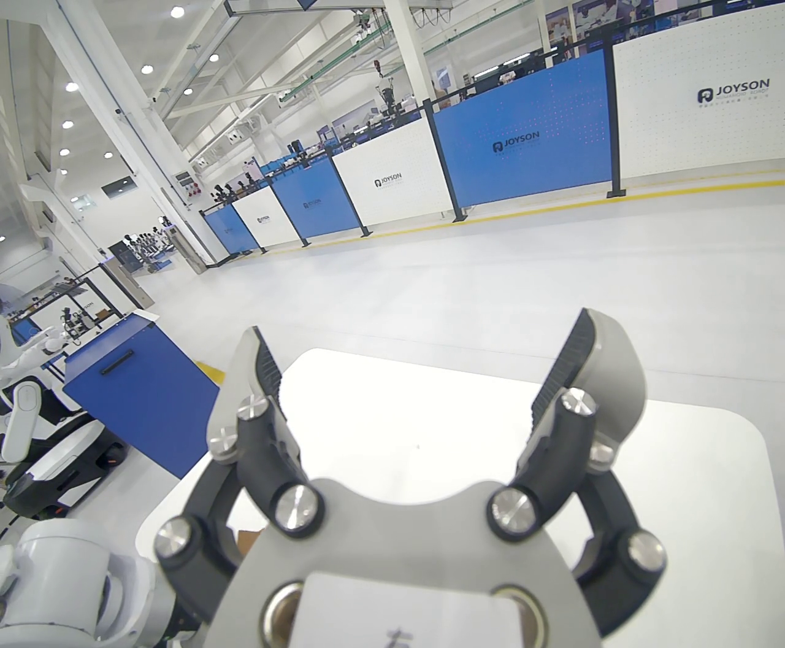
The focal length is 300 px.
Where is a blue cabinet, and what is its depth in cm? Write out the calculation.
Pixel: (141, 393)
Edges: (112, 431), (184, 353)
Apparent size = √((184 - 112)² + (431 - 353)²) = 106 px
Real size ≈ 41.9 cm
Depth = focal length × real size / apparent size = 300 × 41.9 / 106 = 118.6 cm
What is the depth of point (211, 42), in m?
4.109
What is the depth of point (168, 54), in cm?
442.1
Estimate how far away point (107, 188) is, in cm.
545.4
